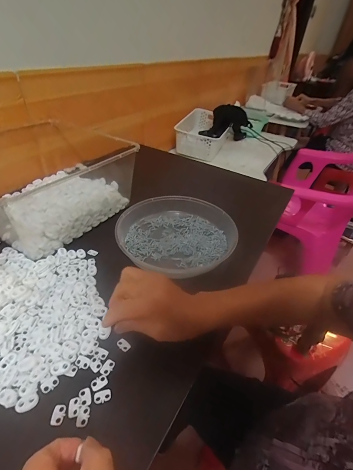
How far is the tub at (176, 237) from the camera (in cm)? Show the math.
Edge pixels: (115, 237), (238, 237)
True size ~ 25.3 cm
Apparent size = 238 - 115 = 123 px
Focal length ~ 250 px
Distance = focal length * true size / apparent size = 250 * 25.3 / 123 = 51.4 cm
